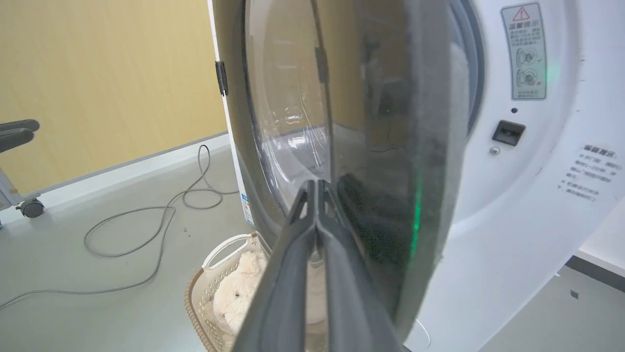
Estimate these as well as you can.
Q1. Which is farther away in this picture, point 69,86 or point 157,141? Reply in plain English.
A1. It would be point 157,141.

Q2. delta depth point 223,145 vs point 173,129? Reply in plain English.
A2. Point 223,145 is 0.221 metres farther back.

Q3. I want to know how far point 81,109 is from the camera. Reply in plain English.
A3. It's about 0.775 metres away.

